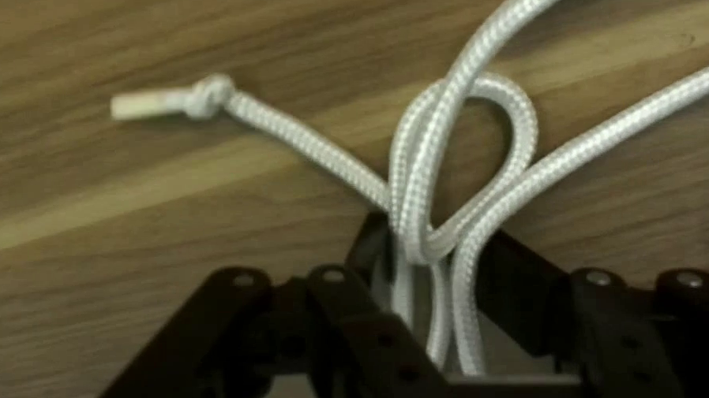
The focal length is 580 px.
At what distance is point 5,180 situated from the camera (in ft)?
0.57

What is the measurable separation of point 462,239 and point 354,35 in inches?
2.39

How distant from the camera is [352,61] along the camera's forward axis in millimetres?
157

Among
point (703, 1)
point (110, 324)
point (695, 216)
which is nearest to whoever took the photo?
point (703, 1)

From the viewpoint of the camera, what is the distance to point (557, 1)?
5.88 inches

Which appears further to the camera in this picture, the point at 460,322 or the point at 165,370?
the point at 460,322

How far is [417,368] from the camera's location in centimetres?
9.2

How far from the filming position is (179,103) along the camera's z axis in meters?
0.16

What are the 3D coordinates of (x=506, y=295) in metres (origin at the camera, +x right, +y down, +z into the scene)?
(0.031, 0.020, 0.123)

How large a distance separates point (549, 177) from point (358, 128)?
0.05 metres

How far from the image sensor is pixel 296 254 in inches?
7.36

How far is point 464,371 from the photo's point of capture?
0.301ft

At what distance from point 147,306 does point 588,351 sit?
0.487 ft

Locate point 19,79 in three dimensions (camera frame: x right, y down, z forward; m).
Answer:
(-0.096, -0.034, 0.159)

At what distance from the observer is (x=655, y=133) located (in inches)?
6.56

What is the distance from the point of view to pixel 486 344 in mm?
134

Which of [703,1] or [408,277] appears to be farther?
[703,1]

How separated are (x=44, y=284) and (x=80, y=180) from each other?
0.148ft

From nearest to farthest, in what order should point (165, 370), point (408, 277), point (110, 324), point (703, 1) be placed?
1. point (165, 370)
2. point (408, 277)
3. point (703, 1)
4. point (110, 324)

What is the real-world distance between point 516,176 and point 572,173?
0.066 feet

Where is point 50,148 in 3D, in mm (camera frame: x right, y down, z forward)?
(-92, -15, 169)

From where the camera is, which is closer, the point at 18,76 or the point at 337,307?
the point at 337,307

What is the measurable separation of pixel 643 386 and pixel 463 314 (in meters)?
0.06
